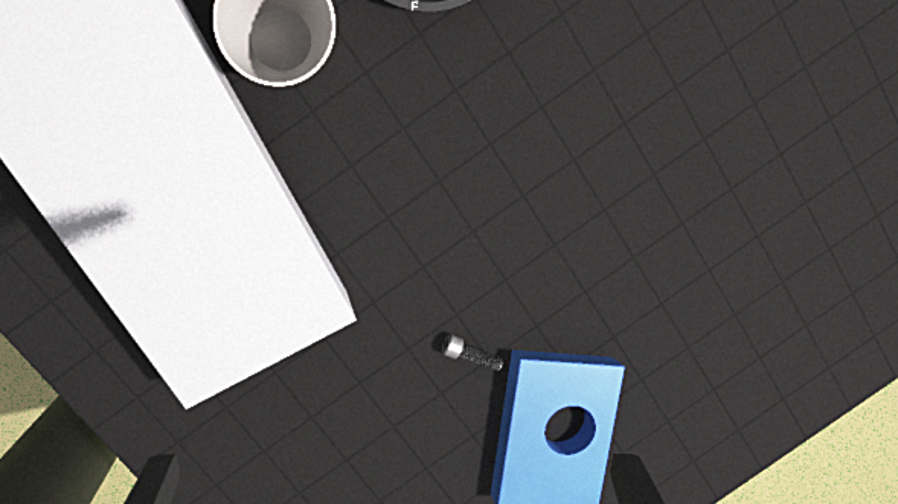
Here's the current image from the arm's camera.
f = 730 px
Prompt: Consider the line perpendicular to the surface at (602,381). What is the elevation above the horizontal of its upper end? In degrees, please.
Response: Approx. 90°.

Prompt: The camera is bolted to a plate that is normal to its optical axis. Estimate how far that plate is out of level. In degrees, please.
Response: Approx. 14°.

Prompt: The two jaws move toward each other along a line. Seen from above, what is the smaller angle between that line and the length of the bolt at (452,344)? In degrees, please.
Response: Approx. 23°.

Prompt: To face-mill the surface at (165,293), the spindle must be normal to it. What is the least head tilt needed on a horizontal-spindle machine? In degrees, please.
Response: Approx. 81°.

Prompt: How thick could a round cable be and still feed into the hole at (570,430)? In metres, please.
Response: Approx. 0.031 m.

